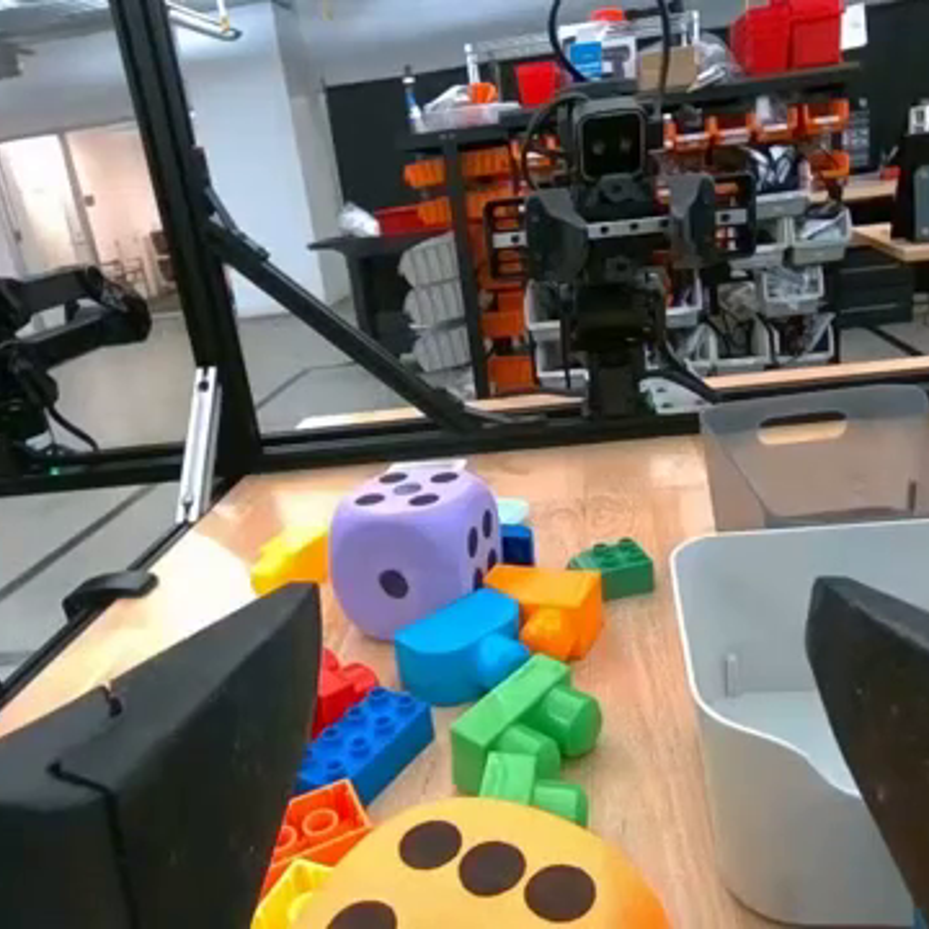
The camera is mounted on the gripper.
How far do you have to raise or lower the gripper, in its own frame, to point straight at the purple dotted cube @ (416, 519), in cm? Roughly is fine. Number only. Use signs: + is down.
12

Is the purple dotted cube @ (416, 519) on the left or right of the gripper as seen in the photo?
left

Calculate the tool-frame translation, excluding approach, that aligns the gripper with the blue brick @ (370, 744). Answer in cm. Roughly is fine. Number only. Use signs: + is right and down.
[-6, 18]

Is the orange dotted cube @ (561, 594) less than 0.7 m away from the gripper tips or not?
yes

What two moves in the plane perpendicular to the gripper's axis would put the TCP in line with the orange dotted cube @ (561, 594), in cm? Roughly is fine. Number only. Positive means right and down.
[3, 16]

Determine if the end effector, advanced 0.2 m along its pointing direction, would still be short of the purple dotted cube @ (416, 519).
yes

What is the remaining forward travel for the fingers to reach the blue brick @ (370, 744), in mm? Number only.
199

